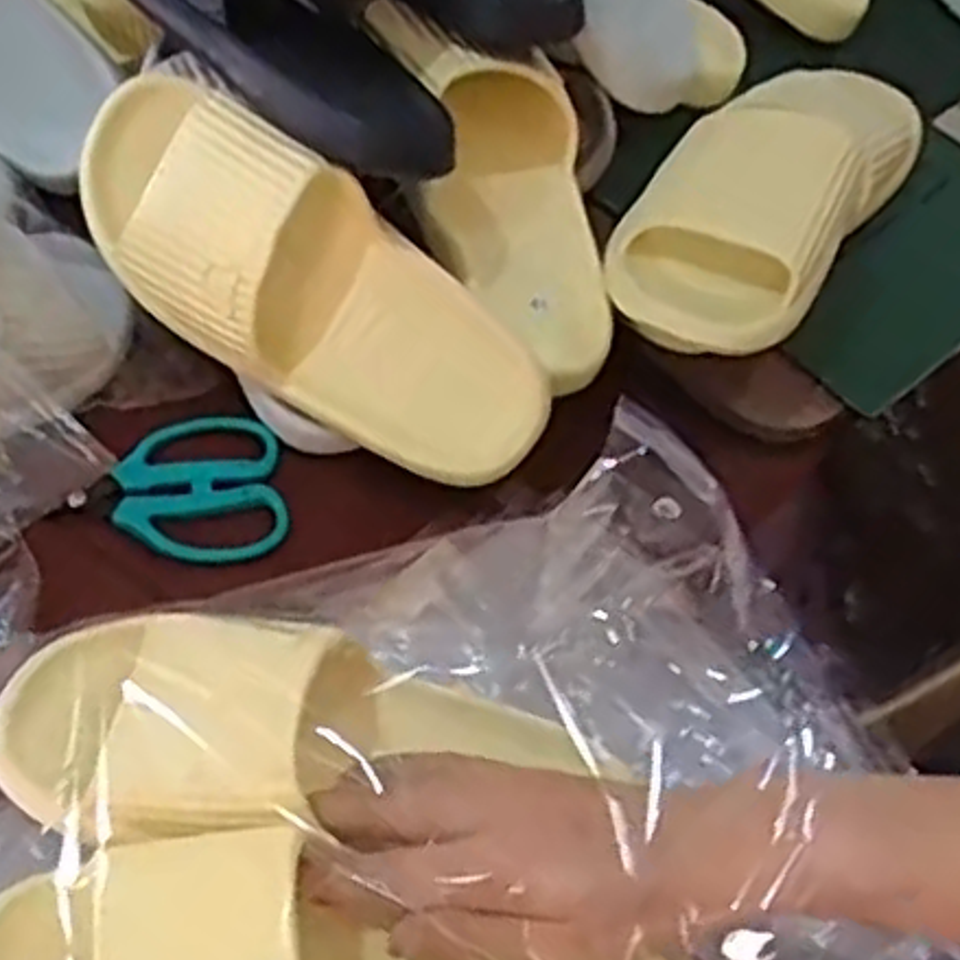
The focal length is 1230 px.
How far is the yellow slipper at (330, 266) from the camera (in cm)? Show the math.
Edges: (87, 132), (538, 441)
Actual span across the view ≈ 26.0 cm
Apparent span = √((538 − 87)² + (441 − 132)²) = 547 px
Depth = focal length × actual span / apparent span = 1230 × 26.0 / 547 = 58.5 cm
